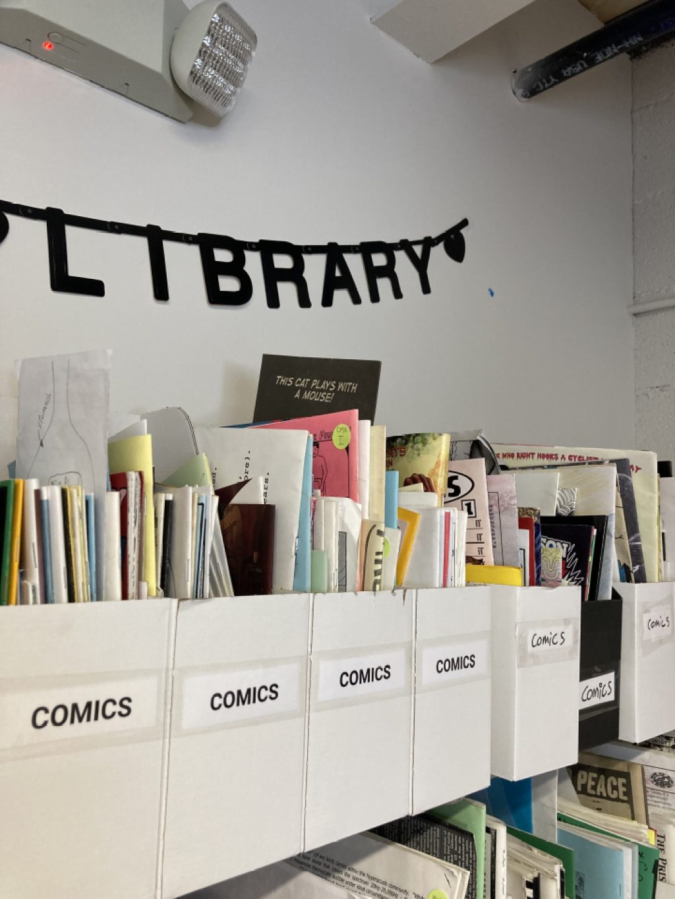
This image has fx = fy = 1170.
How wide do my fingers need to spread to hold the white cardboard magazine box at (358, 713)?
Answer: 0.090 meters.
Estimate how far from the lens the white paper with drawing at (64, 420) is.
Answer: 0.954 meters.
